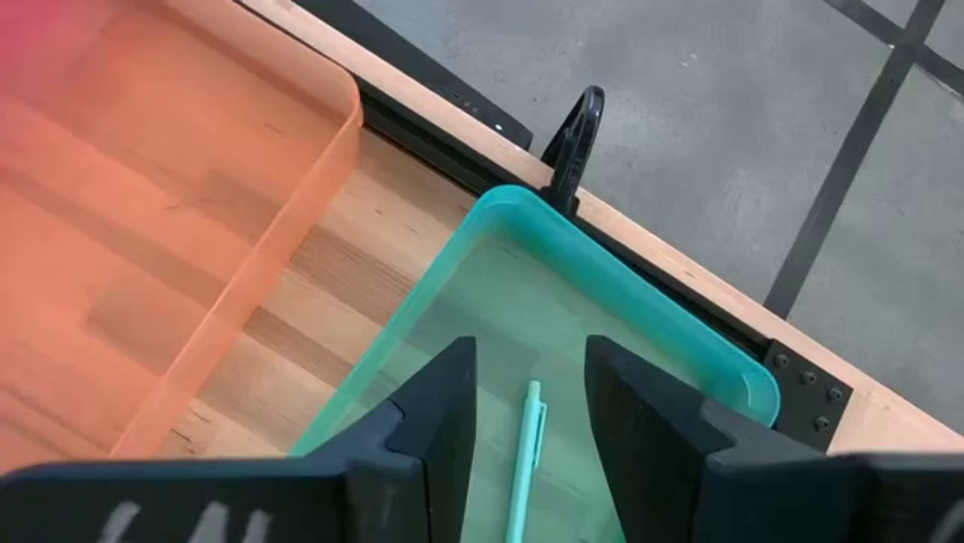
Q1. Can you see if the black clamp seen at (x=573, y=136) is left of the fingertips?
A1. no

Q2. What is the forward (approach-axis) distance from the jaw tips to the teal pen seen at (x=526, y=451) in centimeters? Number only.
A2. 13.7

Q3. To aim the TCP right at the teal pen seen at (x=526, y=451), is that up or down in the image?
A3. down

Q4. 10 centimeters forward along the gripper axis — would that still leave it short of the black clamp seen at (x=573, y=136)?
A4. yes

